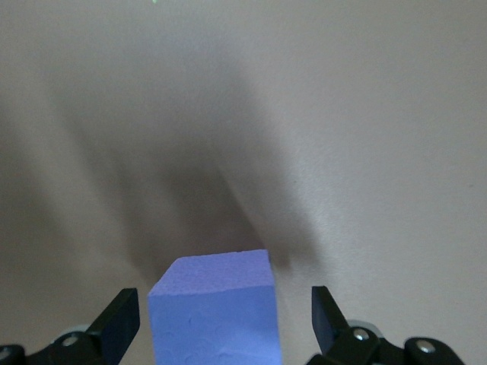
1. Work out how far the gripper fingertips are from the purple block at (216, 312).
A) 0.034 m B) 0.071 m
A
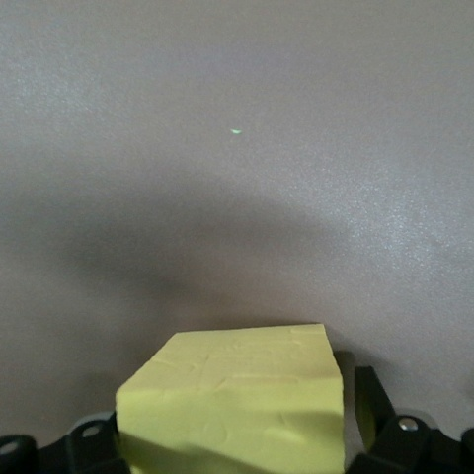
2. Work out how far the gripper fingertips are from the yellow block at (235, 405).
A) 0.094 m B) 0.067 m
B
